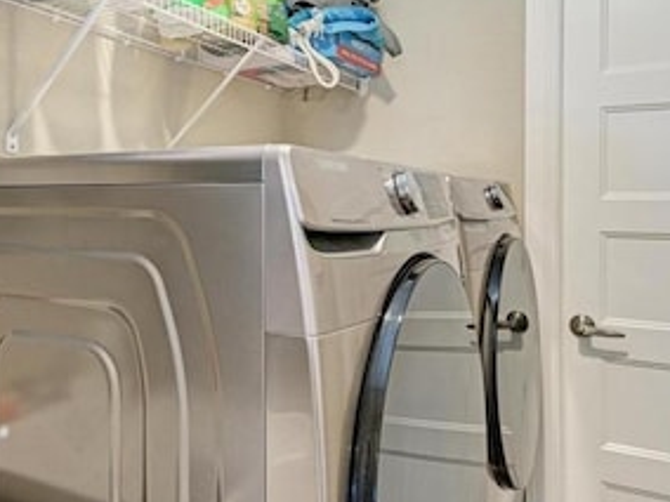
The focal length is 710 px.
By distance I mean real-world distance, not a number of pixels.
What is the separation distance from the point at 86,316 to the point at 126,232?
6.1 inches

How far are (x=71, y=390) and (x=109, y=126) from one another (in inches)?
39.4

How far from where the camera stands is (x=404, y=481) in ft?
3.61

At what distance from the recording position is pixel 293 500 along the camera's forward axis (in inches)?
35.7

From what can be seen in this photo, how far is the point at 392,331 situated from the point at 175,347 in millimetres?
310

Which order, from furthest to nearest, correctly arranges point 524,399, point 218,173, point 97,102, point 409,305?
point 524,399 > point 97,102 > point 409,305 > point 218,173

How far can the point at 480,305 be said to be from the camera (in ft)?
6.25

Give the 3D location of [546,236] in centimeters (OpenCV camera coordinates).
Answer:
(66, -6, 245)

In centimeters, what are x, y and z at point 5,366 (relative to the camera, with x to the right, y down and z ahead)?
(-54, 19, 111)

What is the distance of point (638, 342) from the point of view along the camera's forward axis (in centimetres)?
243

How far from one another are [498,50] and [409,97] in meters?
0.34

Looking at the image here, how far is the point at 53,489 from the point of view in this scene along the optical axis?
3.52ft

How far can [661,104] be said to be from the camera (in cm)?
236

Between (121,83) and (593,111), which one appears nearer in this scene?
(121,83)

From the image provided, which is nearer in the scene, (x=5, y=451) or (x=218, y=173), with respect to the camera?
(x=218, y=173)

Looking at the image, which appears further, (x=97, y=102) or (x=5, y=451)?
(x=97, y=102)

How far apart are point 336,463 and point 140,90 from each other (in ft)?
4.55

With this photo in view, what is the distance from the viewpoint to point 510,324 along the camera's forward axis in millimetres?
2109

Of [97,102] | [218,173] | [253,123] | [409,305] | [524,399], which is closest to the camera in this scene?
[218,173]

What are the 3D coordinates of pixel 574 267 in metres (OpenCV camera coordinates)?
(0.75, 0.04, 2.47)

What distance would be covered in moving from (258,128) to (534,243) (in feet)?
3.45

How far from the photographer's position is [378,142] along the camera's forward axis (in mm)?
2702

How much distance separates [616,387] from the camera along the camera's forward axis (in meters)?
2.47
